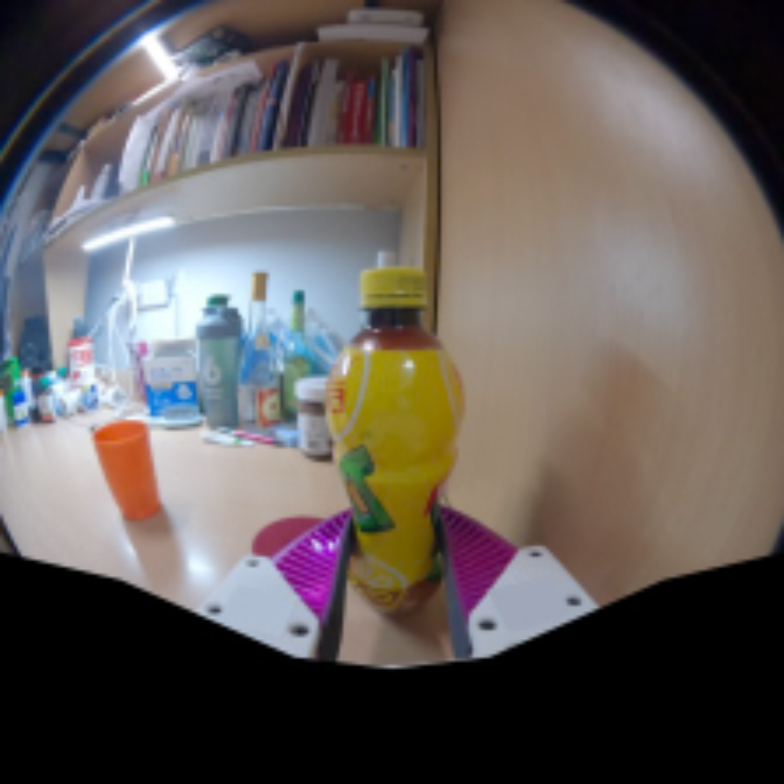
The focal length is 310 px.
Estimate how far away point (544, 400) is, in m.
0.166
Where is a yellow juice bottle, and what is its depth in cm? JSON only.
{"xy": [393, 393], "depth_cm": 10.0}
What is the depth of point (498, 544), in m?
0.103
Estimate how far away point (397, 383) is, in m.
0.100
